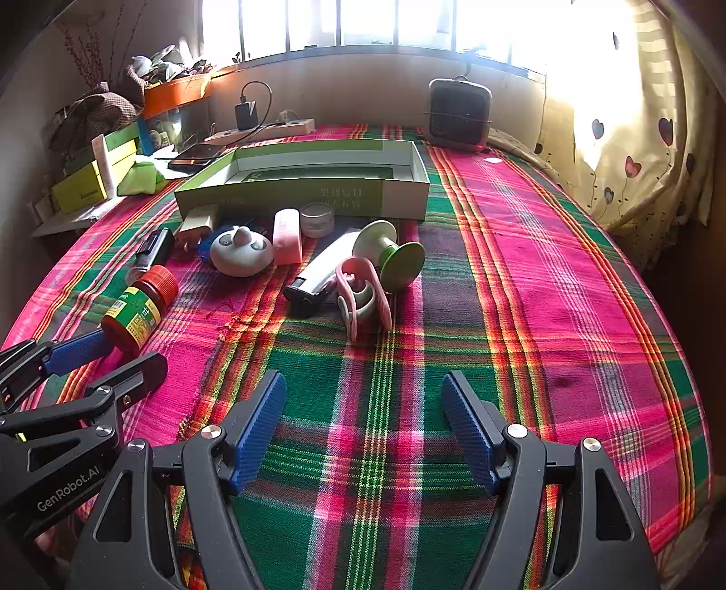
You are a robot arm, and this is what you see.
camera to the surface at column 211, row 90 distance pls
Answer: 534 mm
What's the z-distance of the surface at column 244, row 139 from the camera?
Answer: 488 mm
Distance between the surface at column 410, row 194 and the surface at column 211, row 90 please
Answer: 774 mm
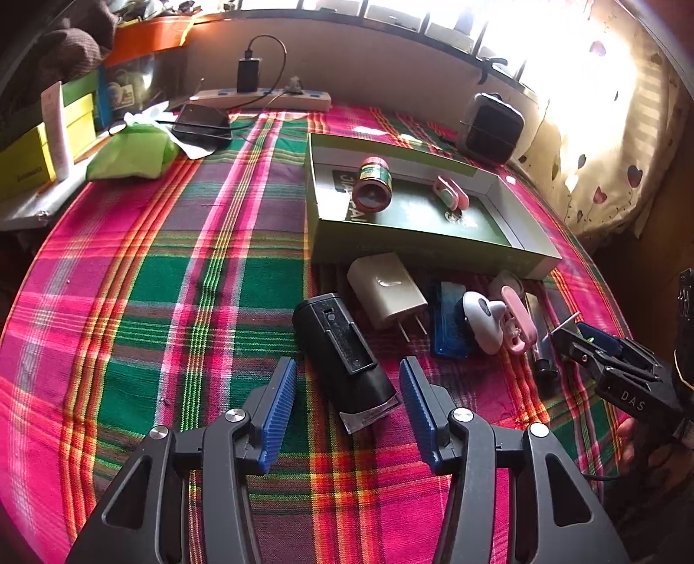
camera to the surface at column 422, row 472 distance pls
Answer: 106 mm
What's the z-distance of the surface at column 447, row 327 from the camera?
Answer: 146 mm
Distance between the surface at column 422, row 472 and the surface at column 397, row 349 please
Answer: 69 mm
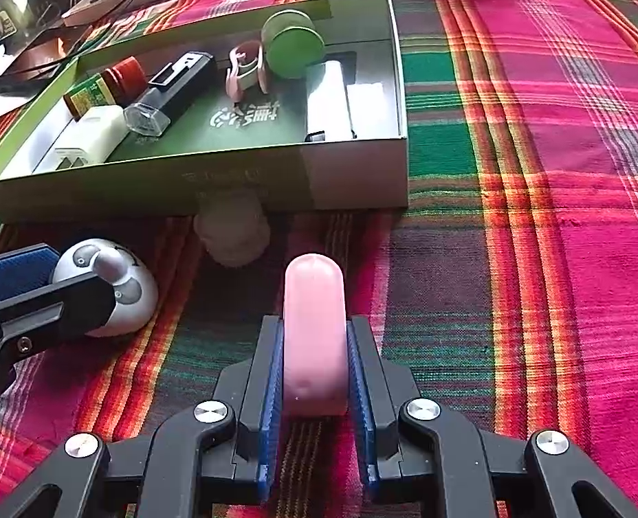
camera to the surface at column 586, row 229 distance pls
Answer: 141 mm
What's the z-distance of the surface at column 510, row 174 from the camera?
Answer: 164 mm
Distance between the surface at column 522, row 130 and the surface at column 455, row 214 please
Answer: 66 mm
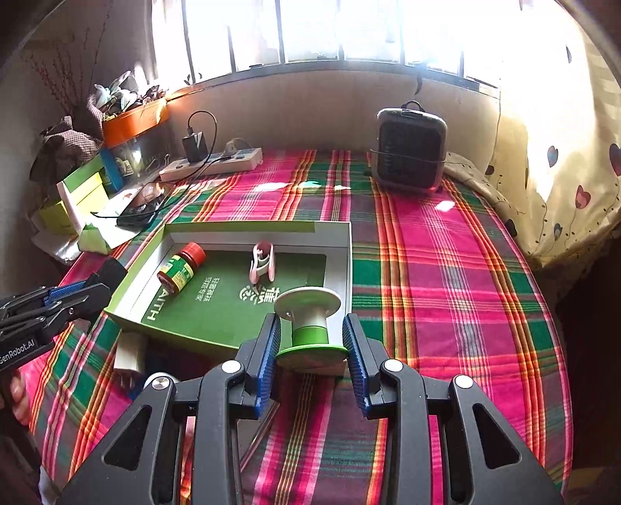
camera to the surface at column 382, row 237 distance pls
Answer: 279 mm
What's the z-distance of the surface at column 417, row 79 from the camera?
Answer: 368 mm
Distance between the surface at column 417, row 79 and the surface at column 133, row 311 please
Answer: 646 mm
